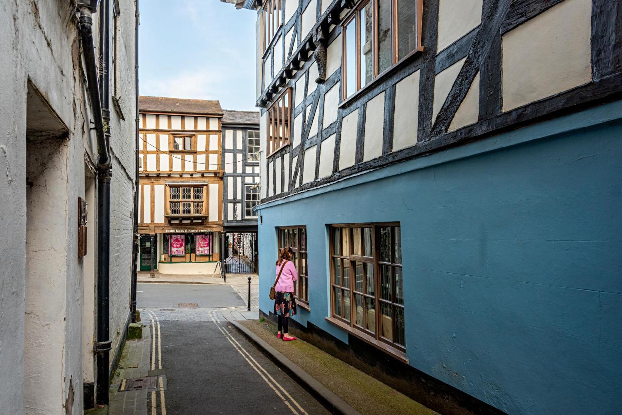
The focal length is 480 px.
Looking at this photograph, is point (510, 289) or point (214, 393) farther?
point (214, 393)

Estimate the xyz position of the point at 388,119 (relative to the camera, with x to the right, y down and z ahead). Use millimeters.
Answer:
(954, -1082, 5871)

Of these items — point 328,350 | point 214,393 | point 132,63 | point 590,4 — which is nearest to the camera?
point 590,4

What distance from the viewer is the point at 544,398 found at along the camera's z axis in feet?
11.6

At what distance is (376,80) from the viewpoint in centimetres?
609

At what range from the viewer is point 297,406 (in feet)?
19.1

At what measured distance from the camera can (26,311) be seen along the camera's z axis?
297cm

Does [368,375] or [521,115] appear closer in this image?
[521,115]

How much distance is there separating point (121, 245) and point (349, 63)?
4.92 metres

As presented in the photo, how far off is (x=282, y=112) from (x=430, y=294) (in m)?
6.73

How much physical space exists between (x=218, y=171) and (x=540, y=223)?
24555 mm

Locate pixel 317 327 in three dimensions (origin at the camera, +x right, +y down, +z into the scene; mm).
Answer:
(123, 2105, 8344)

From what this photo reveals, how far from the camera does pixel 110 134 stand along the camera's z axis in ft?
20.4

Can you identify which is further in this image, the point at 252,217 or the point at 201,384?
the point at 252,217

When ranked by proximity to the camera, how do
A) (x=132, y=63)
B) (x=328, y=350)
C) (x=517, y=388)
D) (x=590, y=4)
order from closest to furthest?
1. (x=590, y=4)
2. (x=517, y=388)
3. (x=328, y=350)
4. (x=132, y=63)

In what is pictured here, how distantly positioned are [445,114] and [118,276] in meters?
5.71

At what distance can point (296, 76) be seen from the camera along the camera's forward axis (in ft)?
32.0

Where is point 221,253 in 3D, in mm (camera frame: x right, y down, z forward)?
(-5111, 2658, 27297)

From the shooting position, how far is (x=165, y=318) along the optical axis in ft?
45.4

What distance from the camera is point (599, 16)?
306 centimetres

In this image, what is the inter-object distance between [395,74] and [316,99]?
9.55 feet

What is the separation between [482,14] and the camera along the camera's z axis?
4230 mm

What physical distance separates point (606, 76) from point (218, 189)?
25297 millimetres
